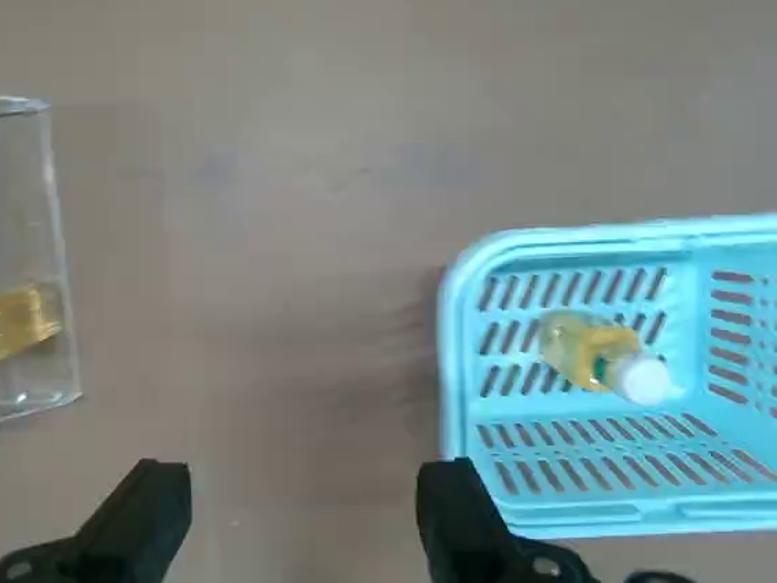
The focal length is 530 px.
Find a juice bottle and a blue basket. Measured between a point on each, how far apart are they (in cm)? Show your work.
Juice bottle: at (592, 351), depth ≈ 45.7 cm
Blue basket: at (576, 462), depth ≈ 47.4 cm
Offset in the image plane ≈ 10.2 cm
Depth offset = 47.4 - 45.7 = 1.7 cm
Distance = √(offset in the image plane² + depth offset²) = √(10.2² + 1.7²) = 10.3 cm
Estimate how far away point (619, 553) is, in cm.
60.2
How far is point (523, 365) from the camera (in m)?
0.57
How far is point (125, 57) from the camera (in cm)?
53.0
